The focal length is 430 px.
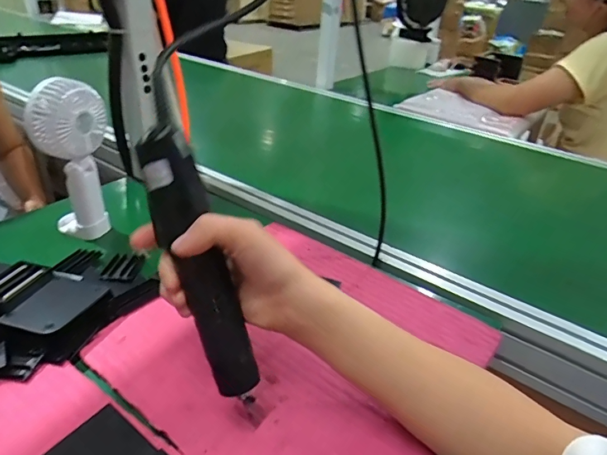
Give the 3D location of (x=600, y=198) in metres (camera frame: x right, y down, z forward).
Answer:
(0.641, -0.063, 0.933)

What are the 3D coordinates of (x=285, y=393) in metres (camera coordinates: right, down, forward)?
(-0.015, 0.144, 0.374)

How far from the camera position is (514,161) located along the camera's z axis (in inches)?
40.53

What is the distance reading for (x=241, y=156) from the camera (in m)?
1.768

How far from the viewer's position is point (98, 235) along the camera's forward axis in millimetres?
562

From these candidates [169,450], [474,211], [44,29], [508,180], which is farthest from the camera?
[44,29]

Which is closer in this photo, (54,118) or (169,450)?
(169,450)

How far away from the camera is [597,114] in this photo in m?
1.079

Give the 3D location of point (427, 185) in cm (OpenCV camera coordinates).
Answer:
(35.9, -12.2, 124.7)

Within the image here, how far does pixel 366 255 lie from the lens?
57.8cm

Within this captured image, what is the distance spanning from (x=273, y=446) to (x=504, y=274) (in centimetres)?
115.7

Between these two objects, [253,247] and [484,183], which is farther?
[484,183]

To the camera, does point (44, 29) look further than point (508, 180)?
Yes

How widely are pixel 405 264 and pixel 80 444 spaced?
40.3 cm

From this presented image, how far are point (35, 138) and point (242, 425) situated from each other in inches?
14.68

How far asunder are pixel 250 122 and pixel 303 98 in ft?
0.989

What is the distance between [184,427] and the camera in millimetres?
337

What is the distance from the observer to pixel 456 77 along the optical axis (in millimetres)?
1506

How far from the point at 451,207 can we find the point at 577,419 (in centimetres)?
84.4

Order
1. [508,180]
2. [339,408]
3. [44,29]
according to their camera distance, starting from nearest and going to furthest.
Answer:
1. [339,408]
2. [508,180]
3. [44,29]

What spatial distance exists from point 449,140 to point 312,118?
0.565 meters

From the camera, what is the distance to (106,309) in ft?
1.403

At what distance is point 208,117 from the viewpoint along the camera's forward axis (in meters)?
1.684
